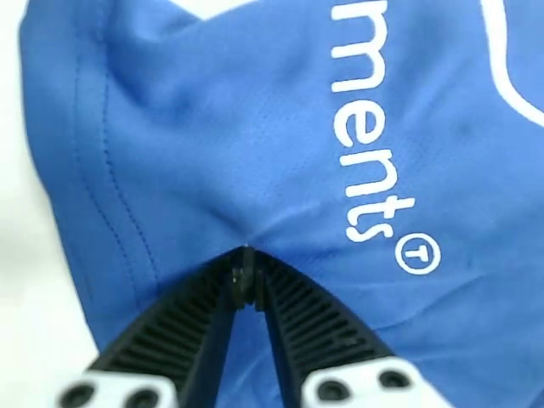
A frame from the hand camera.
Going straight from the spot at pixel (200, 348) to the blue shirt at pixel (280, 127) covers 0.065 metres.
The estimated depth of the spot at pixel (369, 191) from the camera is 0.126 metres.
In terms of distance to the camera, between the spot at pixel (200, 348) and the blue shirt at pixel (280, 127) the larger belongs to the blue shirt at pixel (280, 127).
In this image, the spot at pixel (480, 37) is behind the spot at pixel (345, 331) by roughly 0.028 metres.
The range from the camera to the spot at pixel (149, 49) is 0.103 metres.
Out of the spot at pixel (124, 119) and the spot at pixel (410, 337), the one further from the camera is the spot at pixel (410, 337).
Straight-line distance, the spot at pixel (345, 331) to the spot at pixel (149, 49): 0.086 metres.
